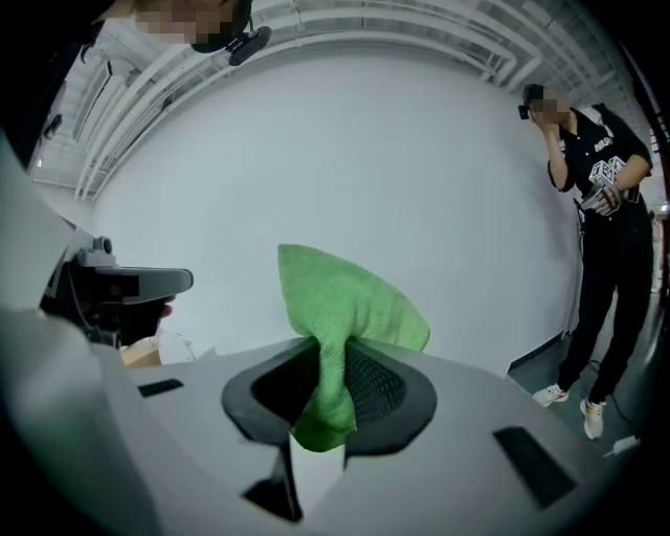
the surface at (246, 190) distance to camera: 27 inches.
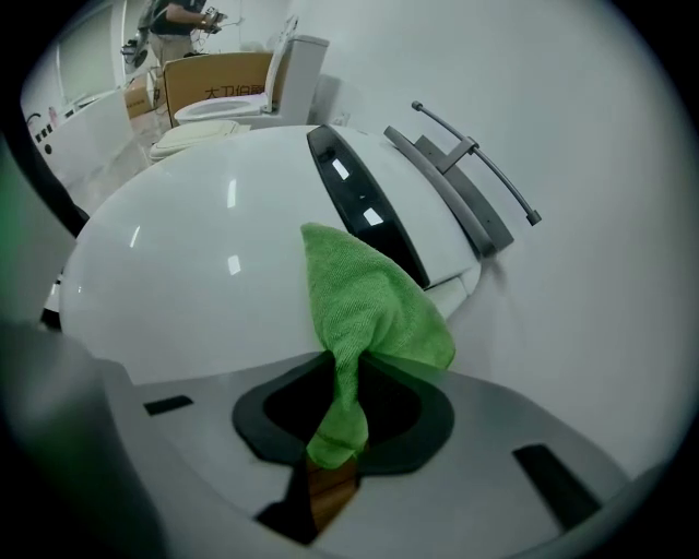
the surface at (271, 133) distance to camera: 8 inches.
